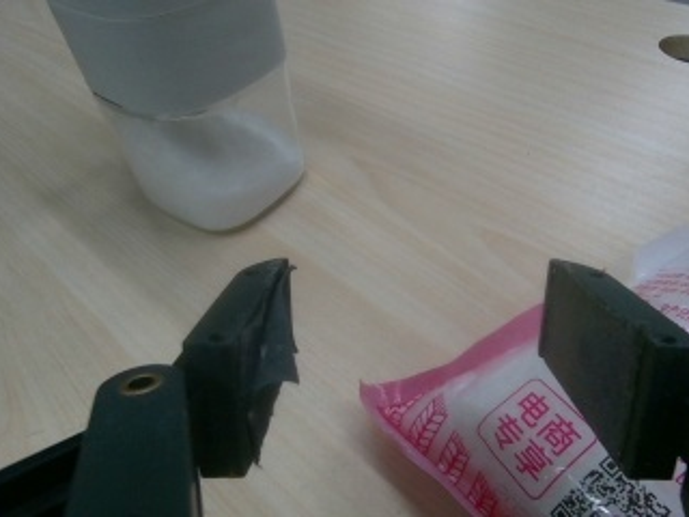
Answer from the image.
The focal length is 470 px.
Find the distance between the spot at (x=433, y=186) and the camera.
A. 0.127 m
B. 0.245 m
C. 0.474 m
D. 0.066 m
B.

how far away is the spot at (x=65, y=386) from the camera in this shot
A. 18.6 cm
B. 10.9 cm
A.

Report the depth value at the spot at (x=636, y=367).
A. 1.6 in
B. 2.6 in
B.

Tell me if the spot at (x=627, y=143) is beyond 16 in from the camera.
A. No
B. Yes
A.

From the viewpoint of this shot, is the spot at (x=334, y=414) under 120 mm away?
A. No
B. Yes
A.

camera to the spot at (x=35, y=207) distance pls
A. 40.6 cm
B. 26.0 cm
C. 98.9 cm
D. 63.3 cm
B.

